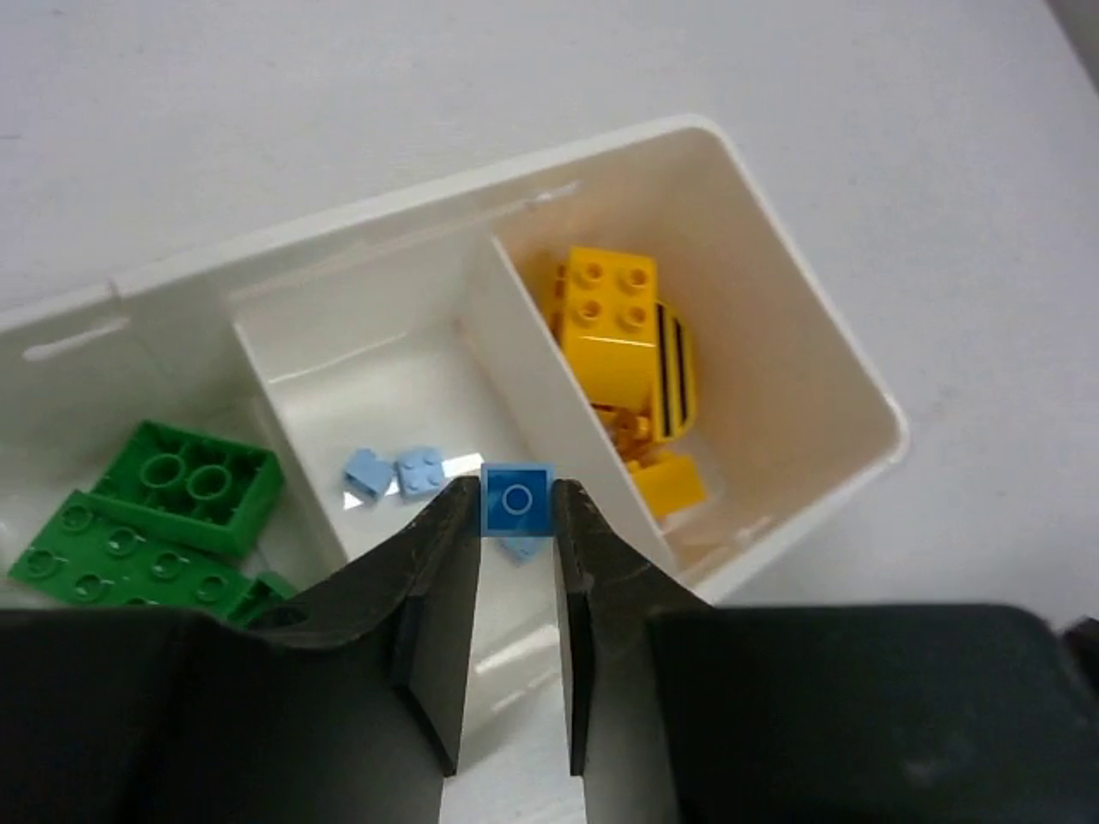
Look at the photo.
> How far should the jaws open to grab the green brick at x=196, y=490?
about 35 mm
